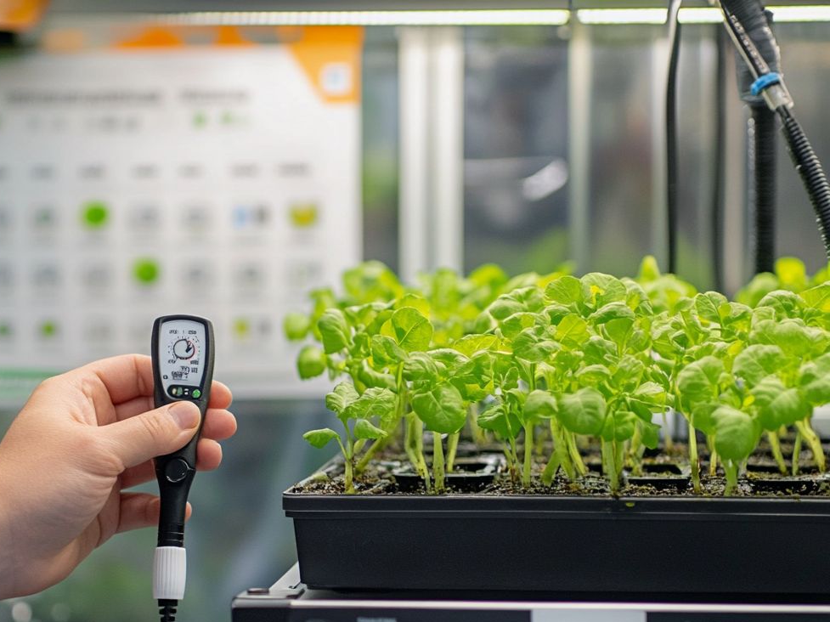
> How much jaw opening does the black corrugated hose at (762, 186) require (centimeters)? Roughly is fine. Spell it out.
two centimetres
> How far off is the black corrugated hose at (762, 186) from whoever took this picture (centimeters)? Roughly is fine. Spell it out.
one hundred forty-nine centimetres
